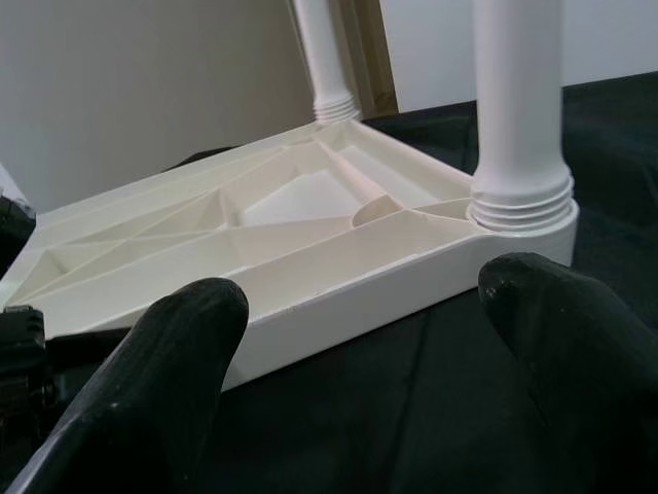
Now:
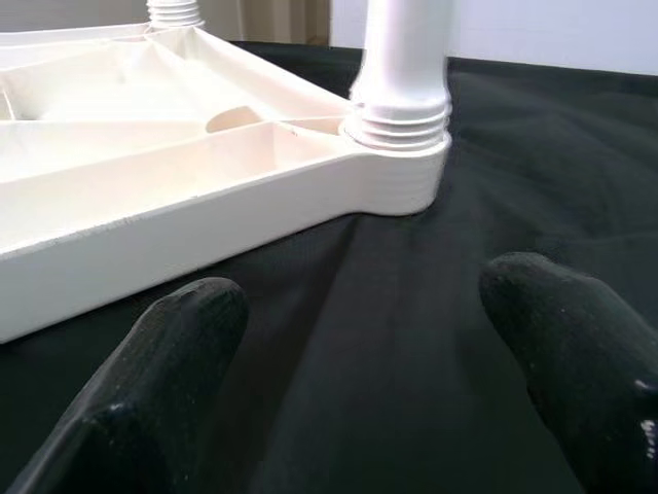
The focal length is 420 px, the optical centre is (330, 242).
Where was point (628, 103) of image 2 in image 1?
out of view
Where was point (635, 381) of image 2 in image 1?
on the gripper
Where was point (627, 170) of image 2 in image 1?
out of view
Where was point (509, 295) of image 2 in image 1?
on the gripper
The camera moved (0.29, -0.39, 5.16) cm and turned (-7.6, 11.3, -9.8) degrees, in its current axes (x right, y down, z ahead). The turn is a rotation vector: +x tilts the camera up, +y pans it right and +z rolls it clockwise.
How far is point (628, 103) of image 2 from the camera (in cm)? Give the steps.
In image 1: out of view, so can't triangulate
Depth ≈ 31.0 cm
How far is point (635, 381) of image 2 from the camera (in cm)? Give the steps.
In image 1: it moves with the camera, so can't triangulate
Depth ≈ 5.7 cm
